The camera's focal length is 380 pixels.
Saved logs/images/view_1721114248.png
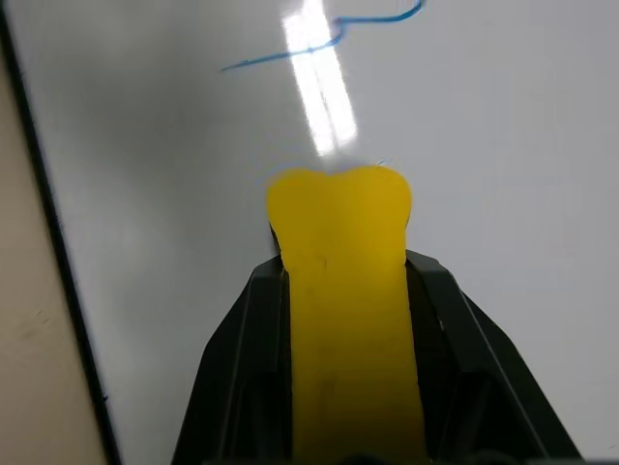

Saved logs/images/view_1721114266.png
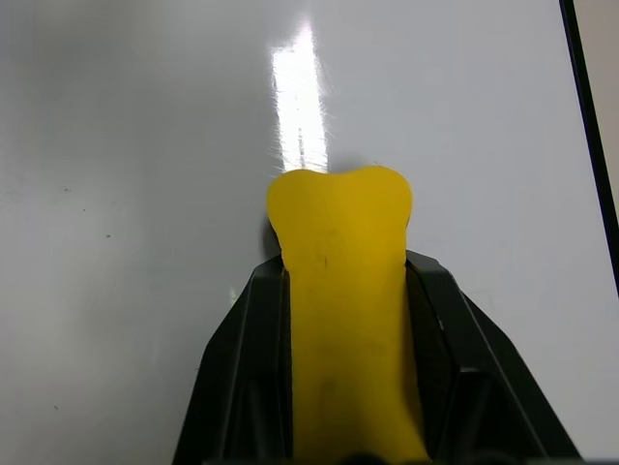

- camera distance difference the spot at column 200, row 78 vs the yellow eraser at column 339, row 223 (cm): 2
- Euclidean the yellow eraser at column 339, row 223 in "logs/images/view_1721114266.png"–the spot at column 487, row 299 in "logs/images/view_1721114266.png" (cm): 6
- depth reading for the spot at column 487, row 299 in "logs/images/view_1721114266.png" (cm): 11
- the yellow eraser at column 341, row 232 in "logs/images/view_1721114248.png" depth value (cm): 9
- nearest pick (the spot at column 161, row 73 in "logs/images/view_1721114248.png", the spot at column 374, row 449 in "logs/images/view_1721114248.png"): spot at column 374, row 449 in "logs/images/view_1721114248.png"
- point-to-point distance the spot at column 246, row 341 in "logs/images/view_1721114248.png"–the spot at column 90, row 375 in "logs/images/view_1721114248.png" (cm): 7
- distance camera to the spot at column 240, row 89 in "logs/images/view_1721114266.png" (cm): 11
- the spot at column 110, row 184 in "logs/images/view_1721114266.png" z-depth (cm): 10
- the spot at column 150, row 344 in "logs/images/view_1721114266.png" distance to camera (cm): 10
